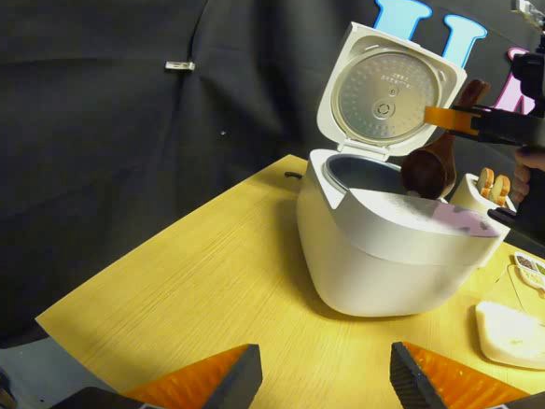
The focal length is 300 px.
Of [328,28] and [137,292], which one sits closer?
[137,292]

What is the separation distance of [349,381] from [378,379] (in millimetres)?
37

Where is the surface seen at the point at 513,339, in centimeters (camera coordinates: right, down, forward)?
(36.9, 24.4, 30.7)

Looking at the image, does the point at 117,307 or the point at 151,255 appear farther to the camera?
the point at 151,255

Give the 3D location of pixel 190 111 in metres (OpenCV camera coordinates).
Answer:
(-0.262, -0.324, 0.866)

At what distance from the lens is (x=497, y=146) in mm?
666

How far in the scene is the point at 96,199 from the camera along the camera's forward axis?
0.736 meters

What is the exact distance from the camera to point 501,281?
49.0 centimetres

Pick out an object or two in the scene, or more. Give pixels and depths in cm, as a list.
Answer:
- bench [209, 283]: 36.9 cm

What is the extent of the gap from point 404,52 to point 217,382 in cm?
52.5

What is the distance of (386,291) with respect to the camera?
0.318 metres

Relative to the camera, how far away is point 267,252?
45.4 centimetres

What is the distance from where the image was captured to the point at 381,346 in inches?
12.47

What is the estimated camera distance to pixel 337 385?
260mm

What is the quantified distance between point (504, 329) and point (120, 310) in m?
0.554

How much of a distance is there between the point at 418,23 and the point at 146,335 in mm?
969

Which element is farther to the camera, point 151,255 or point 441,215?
point 151,255

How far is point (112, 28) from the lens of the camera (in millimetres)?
518
